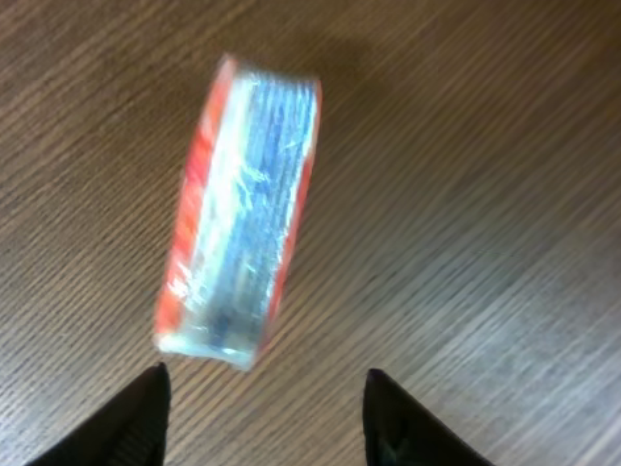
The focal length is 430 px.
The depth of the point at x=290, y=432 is 16.4 cm.
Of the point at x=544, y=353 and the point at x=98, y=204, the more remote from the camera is the point at x=544, y=353.
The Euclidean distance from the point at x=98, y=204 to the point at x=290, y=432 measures 11.2 cm.
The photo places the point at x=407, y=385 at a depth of 17.4 cm.
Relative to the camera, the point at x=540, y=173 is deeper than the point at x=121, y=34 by 3.8 cm.
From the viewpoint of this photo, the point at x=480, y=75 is 17.9 cm away.
